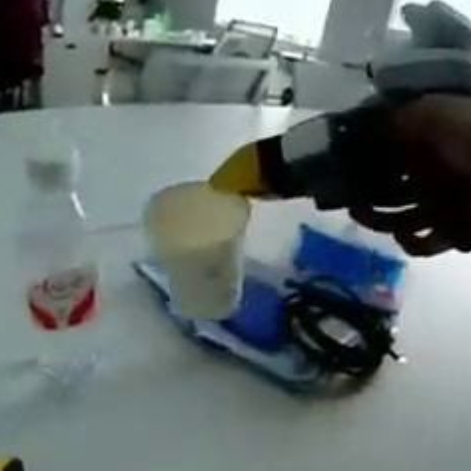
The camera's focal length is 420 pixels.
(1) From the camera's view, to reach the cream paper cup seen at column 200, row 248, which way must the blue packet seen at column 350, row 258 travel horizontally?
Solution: left
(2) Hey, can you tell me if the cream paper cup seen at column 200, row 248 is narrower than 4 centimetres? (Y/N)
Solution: N
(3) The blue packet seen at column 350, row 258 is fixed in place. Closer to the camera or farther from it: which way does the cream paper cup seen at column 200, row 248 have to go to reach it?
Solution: farther
